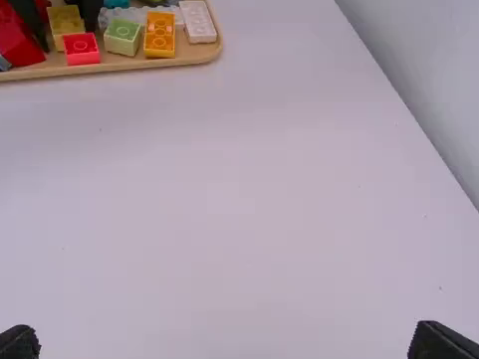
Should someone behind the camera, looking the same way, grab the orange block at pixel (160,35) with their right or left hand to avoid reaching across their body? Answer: Left
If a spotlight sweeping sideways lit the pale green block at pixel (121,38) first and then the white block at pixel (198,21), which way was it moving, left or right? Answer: Right
